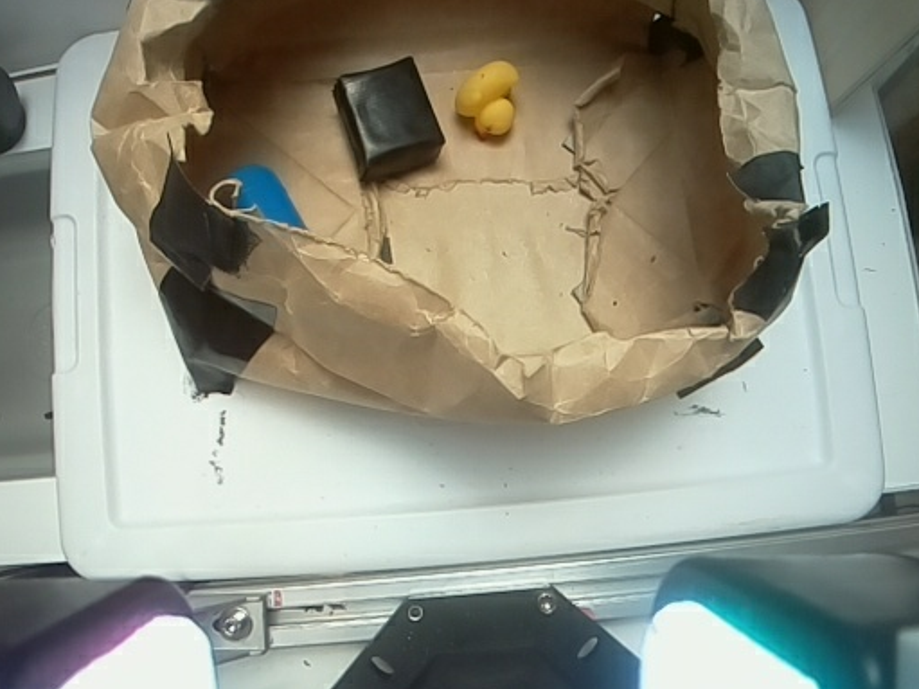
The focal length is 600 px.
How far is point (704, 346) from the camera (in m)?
0.19
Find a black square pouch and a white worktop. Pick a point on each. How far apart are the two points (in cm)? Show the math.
Black square pouch: at (389, 119), depth ~ 27.9 cm
White worktop: at (403, 486), depth ~ 28.3 cm
Offset across the image ~ 17.5 cm
Depth offset = 28.3 - 27.9 = 0.4 cm
Total distance = sqrt(offset across the image**2 + depth offset**2) = sqrt(17.5**2 + 0.4**2) = 17.5 cm
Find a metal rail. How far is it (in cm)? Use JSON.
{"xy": [349, 607], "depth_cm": 27.9}
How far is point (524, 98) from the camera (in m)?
0.30
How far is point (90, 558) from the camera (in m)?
0.28
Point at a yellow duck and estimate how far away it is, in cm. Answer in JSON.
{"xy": [484, 96], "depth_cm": 28.5}
